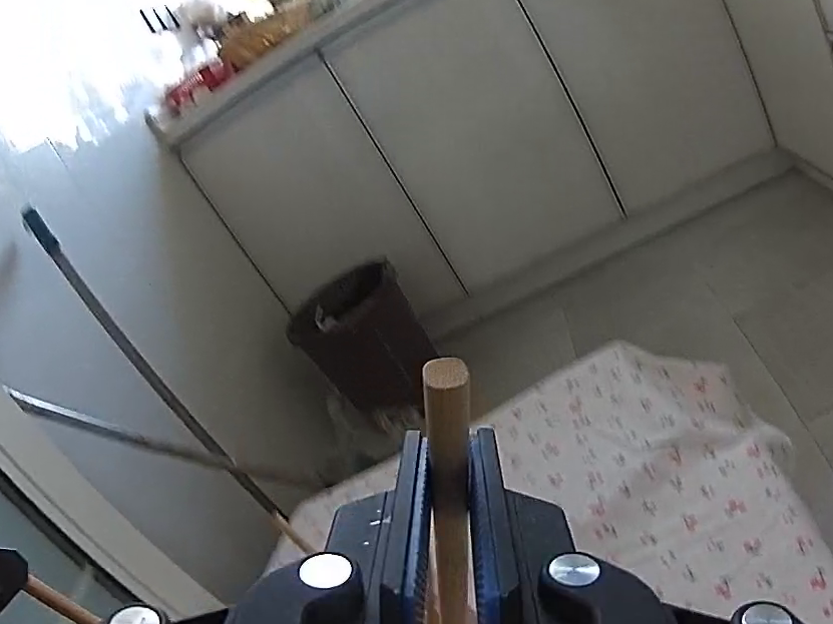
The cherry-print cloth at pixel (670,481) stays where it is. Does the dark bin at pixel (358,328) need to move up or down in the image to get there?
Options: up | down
down
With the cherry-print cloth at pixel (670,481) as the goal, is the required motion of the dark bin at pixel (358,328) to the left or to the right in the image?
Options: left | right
right
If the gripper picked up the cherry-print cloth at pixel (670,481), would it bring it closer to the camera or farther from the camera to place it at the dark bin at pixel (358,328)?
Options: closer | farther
farther
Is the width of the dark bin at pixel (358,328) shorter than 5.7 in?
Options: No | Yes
No
